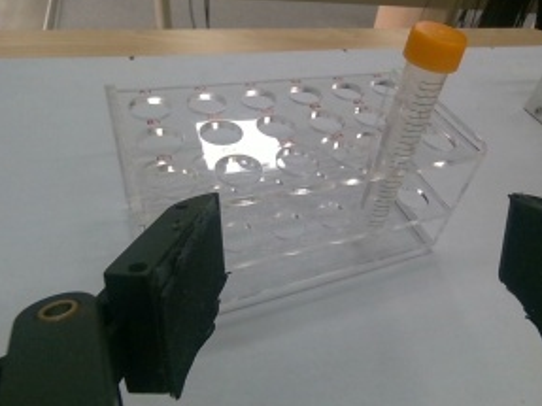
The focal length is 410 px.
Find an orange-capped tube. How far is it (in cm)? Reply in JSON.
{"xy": [437, 44], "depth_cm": 14.1}
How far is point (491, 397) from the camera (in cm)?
17.9
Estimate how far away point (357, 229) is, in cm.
20.0
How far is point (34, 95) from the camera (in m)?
0.280
